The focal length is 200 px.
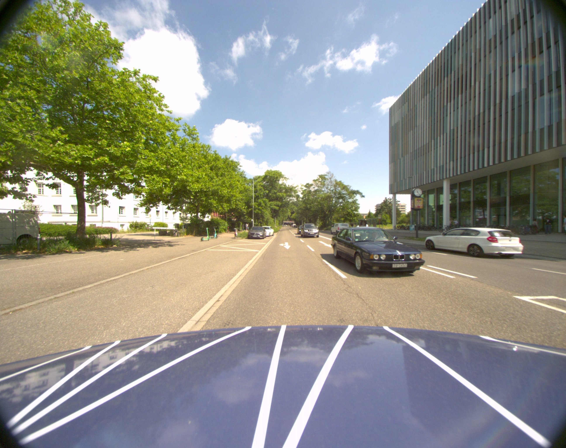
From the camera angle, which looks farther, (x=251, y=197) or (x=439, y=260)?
(x=251, y=197)

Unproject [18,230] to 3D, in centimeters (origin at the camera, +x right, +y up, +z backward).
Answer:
(-1428, -25, -1068)

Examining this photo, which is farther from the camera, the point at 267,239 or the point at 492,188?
the point at 492,188

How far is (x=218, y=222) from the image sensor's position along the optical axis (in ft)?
99.1

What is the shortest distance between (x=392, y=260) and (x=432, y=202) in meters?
49.2

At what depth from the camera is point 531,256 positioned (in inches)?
306

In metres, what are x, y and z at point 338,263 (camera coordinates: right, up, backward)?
(2.38, -1.61, -8.71)

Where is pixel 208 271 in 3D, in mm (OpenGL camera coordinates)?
(-2747, -1628, -7219)

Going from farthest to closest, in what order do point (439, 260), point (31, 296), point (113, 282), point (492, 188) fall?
point (492, 188)
point (439, 260)
point (113, 282)
point (31, 296)

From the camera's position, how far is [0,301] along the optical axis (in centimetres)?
414

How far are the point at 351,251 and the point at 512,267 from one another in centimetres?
665

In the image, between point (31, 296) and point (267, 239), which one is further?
point (267, 239)

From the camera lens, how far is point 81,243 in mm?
10190

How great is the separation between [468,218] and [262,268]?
37514mm

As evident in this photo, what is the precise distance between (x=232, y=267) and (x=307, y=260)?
11.5 ft

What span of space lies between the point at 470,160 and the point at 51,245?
39.9 m

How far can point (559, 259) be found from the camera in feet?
30.4

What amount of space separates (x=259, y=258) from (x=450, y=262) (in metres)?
8.55

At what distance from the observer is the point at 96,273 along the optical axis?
6.39m

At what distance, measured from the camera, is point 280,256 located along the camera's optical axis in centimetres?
1051

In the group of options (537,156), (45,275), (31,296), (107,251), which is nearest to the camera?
(31,296)

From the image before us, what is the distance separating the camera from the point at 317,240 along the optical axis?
2067cm

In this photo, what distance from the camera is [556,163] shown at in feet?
73.0
